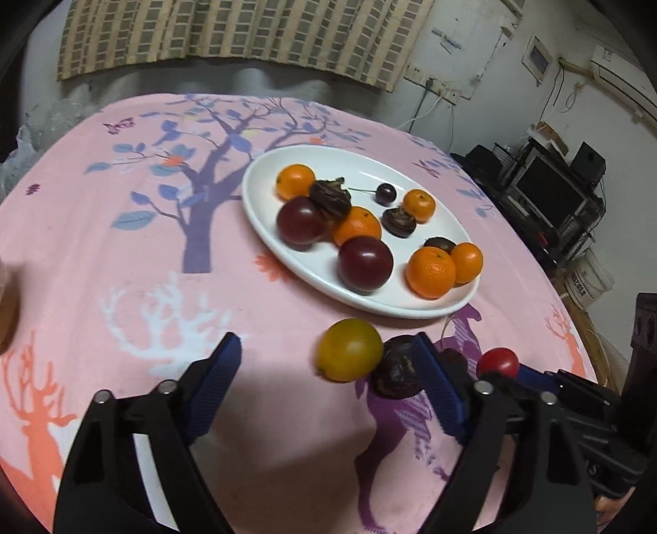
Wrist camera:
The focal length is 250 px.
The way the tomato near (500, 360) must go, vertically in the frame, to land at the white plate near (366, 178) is up.
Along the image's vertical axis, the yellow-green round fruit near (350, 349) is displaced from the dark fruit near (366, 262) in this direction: down.
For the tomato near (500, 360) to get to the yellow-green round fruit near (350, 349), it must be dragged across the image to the left.
